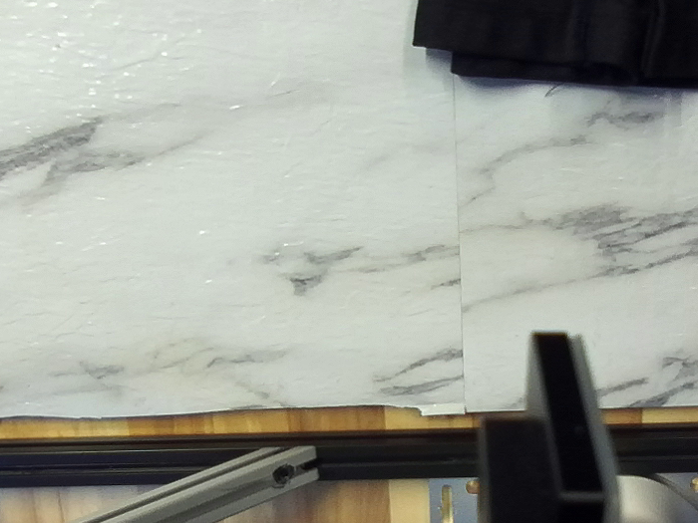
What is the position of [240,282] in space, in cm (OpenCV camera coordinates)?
(-5.3, 1.1, 52.7)

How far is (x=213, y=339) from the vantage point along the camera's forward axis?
536 millimetres

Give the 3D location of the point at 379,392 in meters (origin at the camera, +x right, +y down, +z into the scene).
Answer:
(0.016, 0.068, 0.534)

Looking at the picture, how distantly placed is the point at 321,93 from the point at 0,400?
0.233m

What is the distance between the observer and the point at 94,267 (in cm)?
53.2

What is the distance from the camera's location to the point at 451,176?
503 mm

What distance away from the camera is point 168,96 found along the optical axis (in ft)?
1.665

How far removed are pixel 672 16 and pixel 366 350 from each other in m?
0.213

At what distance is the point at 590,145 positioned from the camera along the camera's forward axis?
0.493m

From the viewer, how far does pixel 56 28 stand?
1.656 ft

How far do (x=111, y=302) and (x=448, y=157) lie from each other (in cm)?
18.3

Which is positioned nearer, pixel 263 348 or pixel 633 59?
pixel 633 59

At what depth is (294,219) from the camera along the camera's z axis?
516mm

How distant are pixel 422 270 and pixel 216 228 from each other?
0.334 ft

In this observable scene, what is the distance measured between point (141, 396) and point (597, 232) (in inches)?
9.69

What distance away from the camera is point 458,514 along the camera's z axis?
21.62 inches

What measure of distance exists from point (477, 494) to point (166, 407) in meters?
0.169

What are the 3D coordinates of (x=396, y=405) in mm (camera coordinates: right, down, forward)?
(25, 75, 535)

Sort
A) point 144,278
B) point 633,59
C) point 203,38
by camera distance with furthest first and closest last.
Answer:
point 144,278 → point 203,38 → point 633,59

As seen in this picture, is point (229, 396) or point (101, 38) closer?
point (101, 38)

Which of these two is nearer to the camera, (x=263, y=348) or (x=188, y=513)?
(x=188, y=513)

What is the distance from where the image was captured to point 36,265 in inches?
21.07

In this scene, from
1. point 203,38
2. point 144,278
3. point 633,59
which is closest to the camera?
point 633,59
